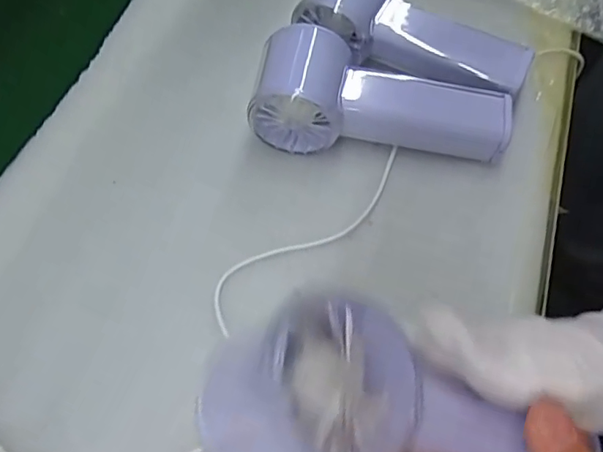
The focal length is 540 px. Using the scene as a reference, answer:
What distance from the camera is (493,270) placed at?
30.6 cm

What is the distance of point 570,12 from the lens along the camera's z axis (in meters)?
0.38

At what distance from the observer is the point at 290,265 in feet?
0.98

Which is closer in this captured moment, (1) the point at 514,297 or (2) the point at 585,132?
(1) the point at 514,297

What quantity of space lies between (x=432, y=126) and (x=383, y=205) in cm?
5.5

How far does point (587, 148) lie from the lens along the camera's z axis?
50.5 centimetres

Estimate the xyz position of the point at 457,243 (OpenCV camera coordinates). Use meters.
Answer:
(0.091, 0.010, 0.315)

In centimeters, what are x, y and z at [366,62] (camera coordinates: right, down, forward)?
(4.4, -11.0, 36.3)

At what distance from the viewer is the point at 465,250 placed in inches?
12.32

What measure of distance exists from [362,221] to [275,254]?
0.06 meters

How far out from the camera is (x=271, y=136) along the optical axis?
33.6cm

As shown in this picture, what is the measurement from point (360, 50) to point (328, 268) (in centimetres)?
15.1

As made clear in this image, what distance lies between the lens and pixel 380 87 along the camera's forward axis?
0.32 meters

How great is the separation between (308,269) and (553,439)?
154 millimetres

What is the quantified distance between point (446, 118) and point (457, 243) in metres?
0.07

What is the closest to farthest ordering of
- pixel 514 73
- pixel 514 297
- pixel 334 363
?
1. pixel 334 363
2. pixel 514 297
3. pixel 514 73

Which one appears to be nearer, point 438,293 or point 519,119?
point 438,293

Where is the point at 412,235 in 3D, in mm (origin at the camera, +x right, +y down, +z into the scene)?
(65, 5, 317)

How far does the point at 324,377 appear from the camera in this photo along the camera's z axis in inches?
6.55

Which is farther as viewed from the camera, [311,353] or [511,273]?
[511,273]

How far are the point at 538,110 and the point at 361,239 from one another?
5.93 inches

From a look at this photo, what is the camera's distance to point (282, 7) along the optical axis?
0.47 m

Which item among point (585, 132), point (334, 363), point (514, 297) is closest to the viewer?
point (334, 363)
